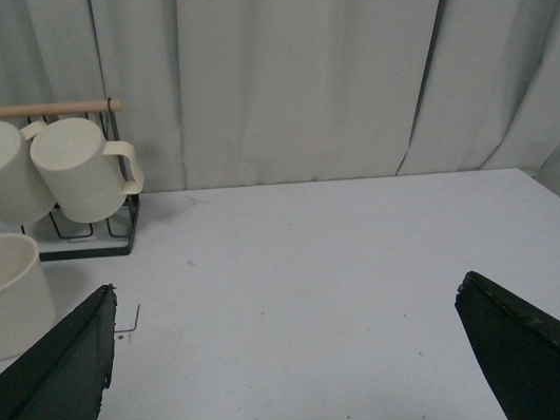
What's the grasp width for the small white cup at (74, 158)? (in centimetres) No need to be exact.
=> Approximately 9 cm.
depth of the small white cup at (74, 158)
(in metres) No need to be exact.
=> Approximately 0.43 m.
